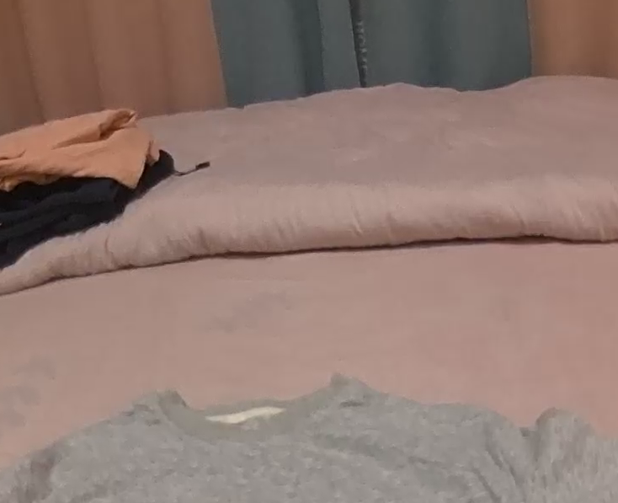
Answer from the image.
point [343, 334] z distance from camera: 492 mm
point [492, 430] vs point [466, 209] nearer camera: Point [492, 430]
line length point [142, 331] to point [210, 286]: 108 mm
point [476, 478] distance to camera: 289 mm
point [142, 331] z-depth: 556 mm
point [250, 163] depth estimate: 865 mm
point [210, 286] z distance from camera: 629 mm
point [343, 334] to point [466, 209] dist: 232 mm
